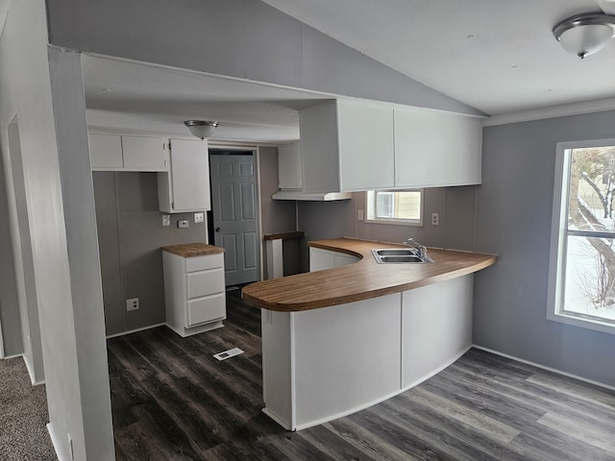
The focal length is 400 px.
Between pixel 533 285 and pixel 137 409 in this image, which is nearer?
pixel 137 409

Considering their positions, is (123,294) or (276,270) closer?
(123,294)

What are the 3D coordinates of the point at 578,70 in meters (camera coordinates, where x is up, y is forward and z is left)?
(0.96, 2.38, -1.63)

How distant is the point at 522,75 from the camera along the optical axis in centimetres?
250

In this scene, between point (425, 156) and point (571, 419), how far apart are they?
2081mm

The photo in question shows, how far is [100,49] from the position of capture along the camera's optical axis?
1501 mm

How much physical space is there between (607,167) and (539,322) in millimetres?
1345

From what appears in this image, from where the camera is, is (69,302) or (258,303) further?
(258,303)

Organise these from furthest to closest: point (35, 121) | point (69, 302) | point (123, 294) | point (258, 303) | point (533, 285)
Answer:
point (123, 294), point (533, 285), point (258, 303), point (35, 121), point (69, 302)

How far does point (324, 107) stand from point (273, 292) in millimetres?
1206

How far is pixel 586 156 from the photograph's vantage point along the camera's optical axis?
3.07 m

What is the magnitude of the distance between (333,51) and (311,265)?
8.85ft

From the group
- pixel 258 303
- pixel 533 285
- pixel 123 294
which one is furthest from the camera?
pixel 123 294

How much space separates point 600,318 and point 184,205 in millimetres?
3966

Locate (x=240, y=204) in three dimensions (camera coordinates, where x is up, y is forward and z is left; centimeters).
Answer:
(41, 609, 103)

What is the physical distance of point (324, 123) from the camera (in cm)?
250

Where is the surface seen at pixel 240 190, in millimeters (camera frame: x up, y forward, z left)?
(613, 6078, 1027)

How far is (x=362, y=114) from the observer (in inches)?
101

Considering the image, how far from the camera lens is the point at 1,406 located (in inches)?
115

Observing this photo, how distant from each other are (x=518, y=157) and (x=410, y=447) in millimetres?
2473

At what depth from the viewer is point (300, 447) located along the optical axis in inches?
93.7

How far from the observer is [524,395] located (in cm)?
294

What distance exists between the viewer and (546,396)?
2.92m
